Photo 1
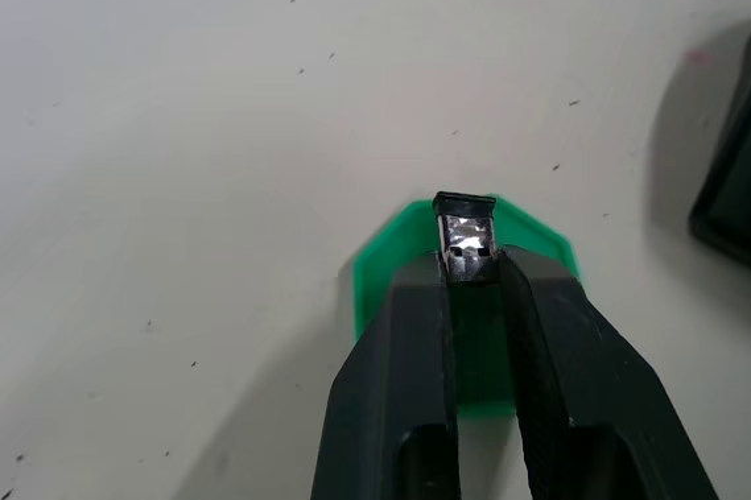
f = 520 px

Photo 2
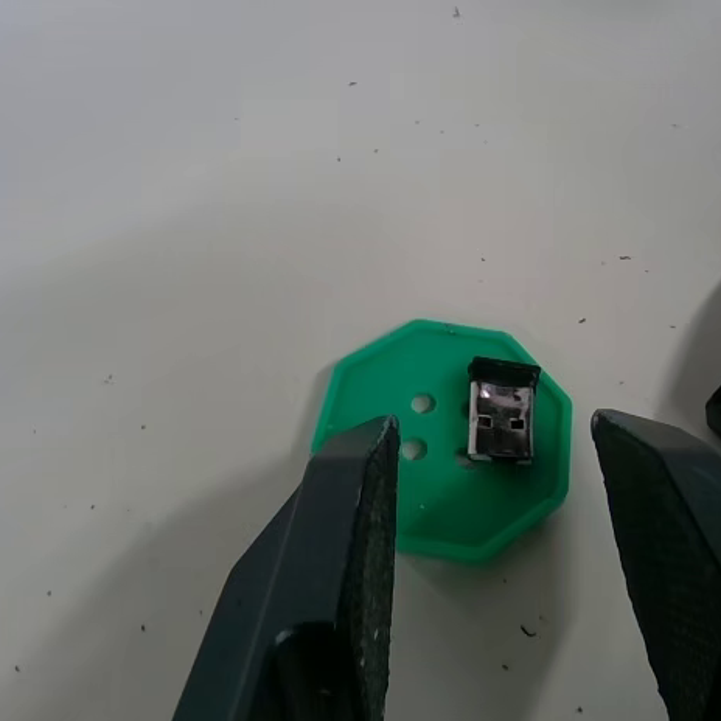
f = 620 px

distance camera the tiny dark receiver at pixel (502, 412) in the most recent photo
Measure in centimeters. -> 11.4
